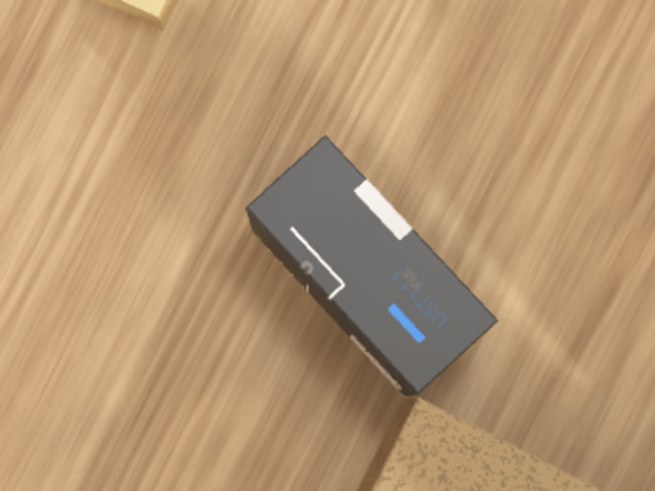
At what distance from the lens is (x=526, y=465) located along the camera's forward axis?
1.377 feet

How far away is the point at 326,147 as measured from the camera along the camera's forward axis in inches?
17.21

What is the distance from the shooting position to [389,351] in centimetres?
42.8

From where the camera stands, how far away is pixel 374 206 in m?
0.435
